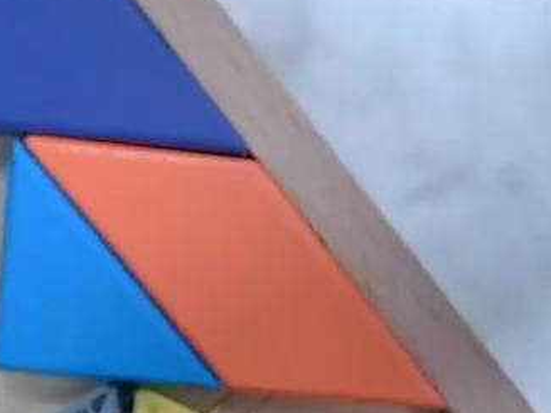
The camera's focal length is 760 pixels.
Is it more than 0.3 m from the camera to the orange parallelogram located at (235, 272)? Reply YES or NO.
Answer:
NO
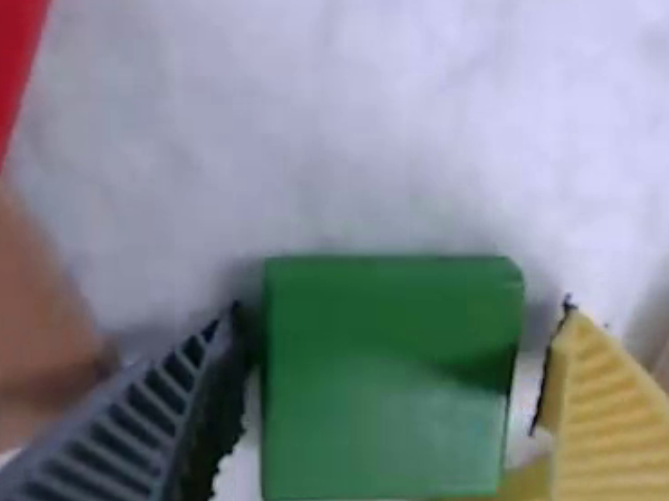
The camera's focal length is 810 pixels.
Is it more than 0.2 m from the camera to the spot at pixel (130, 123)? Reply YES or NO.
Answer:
NO
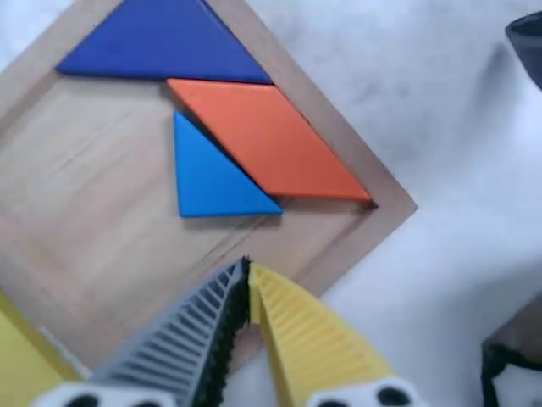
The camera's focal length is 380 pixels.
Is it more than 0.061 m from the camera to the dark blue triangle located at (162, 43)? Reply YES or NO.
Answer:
YES
